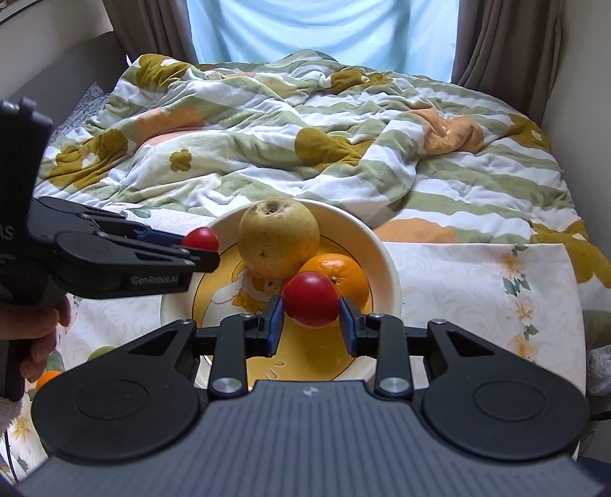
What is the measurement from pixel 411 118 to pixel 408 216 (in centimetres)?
30.2

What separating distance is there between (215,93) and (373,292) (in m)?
0.760

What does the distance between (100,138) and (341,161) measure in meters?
0.803

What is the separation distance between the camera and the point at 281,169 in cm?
63.7

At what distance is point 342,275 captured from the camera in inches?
7.84

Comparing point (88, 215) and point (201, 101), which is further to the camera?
point (201, 101)

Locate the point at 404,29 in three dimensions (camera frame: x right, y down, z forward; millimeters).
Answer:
(427, -915, 972)

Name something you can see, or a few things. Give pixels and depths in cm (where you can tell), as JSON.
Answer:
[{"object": "bigger red tomato", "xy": [311, 300], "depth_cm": 13.2}, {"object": "orange fruit", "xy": [47, 378]}, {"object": "flowery cloth", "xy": [477, 283], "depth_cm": 24.0}]

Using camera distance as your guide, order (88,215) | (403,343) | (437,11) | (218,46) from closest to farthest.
1. (403,343)
2. (88,215)
3. (437,11)
4. (218,46)

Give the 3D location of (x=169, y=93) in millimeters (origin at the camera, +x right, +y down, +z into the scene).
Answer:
(-452, -456, 760)

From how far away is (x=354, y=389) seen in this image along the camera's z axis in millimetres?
56

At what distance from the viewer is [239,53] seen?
1228mm

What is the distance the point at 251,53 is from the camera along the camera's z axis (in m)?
1.216

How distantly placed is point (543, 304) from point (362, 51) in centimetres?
128.2

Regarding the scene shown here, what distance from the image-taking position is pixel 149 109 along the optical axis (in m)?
0.790

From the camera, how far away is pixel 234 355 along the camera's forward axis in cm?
7.1

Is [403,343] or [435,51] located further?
[435,51]

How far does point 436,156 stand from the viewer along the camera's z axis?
2.099ft
